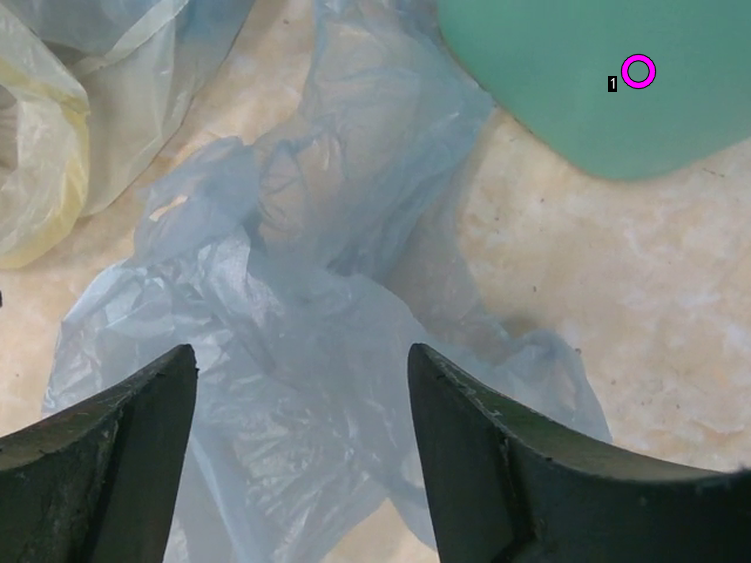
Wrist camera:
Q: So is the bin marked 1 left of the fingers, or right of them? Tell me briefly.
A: The bin marked 1? right.
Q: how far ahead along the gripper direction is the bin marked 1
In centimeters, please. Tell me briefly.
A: It's 9.3cm.
